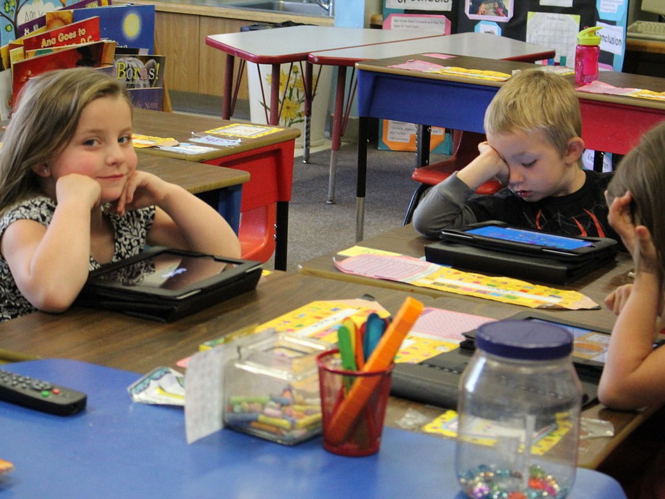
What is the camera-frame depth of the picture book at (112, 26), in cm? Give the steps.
Edges: (73, 21), (155, 23)
Real size across the view ~ 34.6 cm
Size in pixels = sqrt((155 - 73)**2 + (23 - 21)**2) = 82 px
Focal length ~ 980 px
Depth = focal length * real size / size in pixels = 980 * 34.6 / 82 = 413.5 cm
